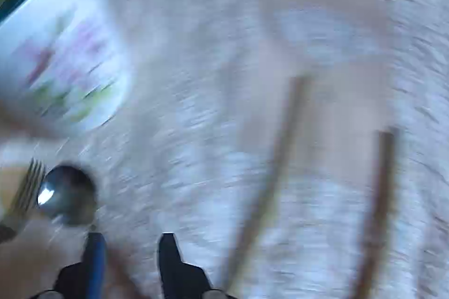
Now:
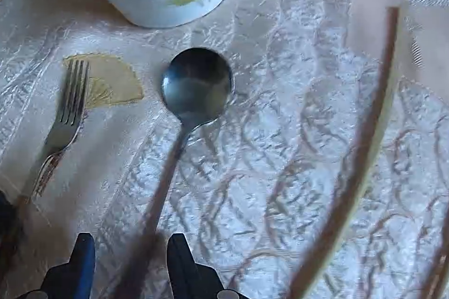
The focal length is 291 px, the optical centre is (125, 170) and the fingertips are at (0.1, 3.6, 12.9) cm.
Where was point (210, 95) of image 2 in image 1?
[82, 208]
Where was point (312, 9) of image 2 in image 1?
[205, 103]
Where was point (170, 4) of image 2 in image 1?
[68, 122]
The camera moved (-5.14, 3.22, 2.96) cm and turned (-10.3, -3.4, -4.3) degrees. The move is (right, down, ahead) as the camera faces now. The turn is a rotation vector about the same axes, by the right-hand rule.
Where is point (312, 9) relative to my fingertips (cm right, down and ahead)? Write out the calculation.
Same point in image 1: (205, 103)
Lens distortion: too large to triangulate
Depth ~ 13.2 cm
Right of the camera ~ 11.6 cm
Down from the camera ~ -10.0 cm
From the fingertips = (right, down, depth) - fingertips = (11.6, -10.0, 13.2) - (0.1, 3.6, 12.9) = (11.5, -13.6, 0.3) cm
Would the fingertips close on that exact spot? no
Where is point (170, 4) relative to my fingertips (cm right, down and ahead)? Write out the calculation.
Same point in image 1: (68, 122)
Lens distortion: too large to triangulate
Depth ~ 15.8 cm
Right of the camera ~ 2.8 cm
Down from the camera ~ -10.3 cm
From the fingertips = (right, down, depth) - fingertips = (2.8, -10.3, 15.8) - (0.1, 3.6, 12.9) = (2.7, -13.9, 2.9) cm
Would the fingertips close on that exact spot? no
